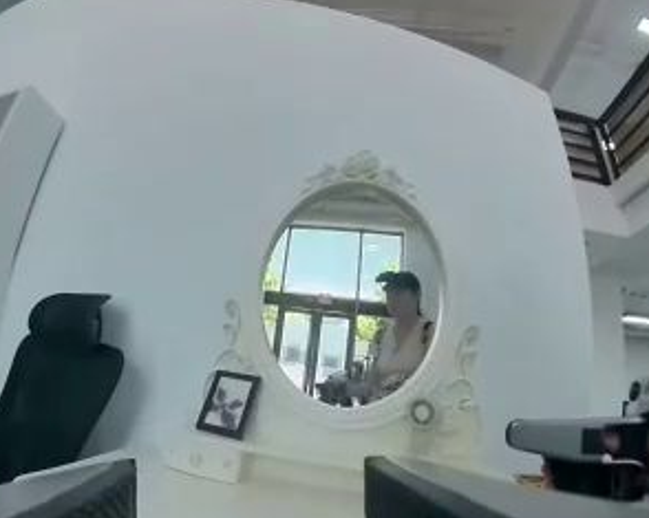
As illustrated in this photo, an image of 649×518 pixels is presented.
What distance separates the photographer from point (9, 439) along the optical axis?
570mm

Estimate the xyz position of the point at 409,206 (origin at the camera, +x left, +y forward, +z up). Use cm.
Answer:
(-22.7, 90.0, 14.1)

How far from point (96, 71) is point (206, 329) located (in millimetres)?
1402

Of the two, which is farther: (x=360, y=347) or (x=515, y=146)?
(x=515, y=146)

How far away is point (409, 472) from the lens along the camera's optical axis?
0.076 meters

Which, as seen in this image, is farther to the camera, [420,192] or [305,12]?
[305,12]

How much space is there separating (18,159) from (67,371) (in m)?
0.870

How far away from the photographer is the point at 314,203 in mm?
938

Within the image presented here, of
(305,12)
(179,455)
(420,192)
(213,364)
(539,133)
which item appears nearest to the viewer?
(179,455)

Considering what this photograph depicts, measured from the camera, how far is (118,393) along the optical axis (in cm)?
77.6

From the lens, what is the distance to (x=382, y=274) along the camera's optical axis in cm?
87.0

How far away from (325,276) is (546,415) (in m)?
0.666

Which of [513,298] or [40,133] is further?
[40,133]

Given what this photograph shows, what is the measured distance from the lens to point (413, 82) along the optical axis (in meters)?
1.094

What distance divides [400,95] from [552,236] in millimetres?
629

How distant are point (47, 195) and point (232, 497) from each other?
1.267 meters

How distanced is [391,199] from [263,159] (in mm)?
398

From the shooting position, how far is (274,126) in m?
1.042

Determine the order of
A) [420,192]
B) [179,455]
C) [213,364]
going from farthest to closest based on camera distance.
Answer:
[420,192] → [213,364] → [179,455]

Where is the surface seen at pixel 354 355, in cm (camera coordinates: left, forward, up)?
(-7.7, 79.6, -23.4)

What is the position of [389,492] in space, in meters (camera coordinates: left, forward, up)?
(-0.019, 0.074, -0.059)

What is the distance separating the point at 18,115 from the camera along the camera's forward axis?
893mm

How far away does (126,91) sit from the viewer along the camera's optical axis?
3.880 feet
